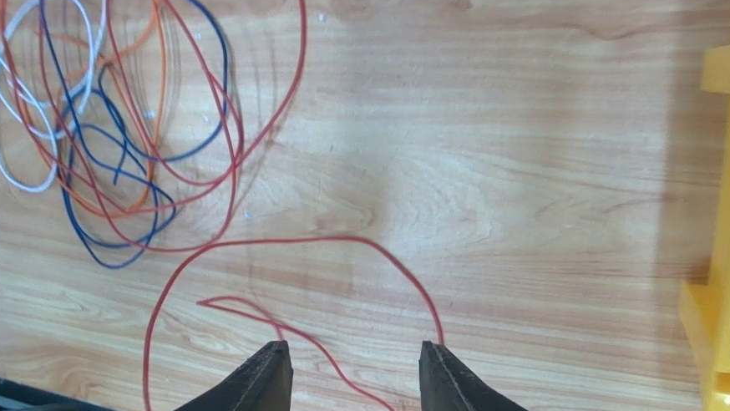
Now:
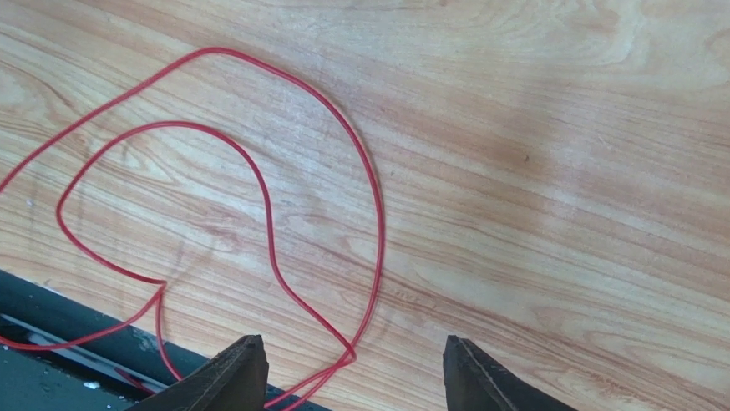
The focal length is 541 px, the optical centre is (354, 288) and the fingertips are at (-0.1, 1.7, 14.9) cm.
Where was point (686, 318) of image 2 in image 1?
[597, 388]
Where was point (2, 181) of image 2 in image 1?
[144, 366]
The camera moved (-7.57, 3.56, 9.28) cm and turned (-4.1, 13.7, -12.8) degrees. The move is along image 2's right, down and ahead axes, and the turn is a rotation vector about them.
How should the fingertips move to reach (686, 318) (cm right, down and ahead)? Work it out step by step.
Match in image 1: (597, 388)
Lens distortion: small
With the camera's turn undone = (597, 388) rotated by (4.1, -13.7, 12.8) degrees = (432, 377)
Disparity in x = 432 - 686 = -254 px
Pixels from centre = 432 - 354 = 78 px
Depth = (focal length * move right - pixels from centre * move ahead) / disparity = (541 * (-7.57) - 78 * 9.28) / (-254) = (-4095.37 - 723.84) / (-254) = -4819.21 / (-254) = 19.0 cm
Right of the camera = (x - centre x) * depth / focal length = (686 - 354) * 19.0 / 541 = 11.7 cm
Down from the camera = (y - centre y) * depth / focal length = (318 - 288) * 19.0 / 541 = 1.1 cm
Offset = (right, down, depth) - fingertips = (11.7, 1.1, 19.0) - (-0.1, 1.7, 14.9) = (11.8, -0.6, 4.1) cm
Would the fingertips close on that exact spot? no
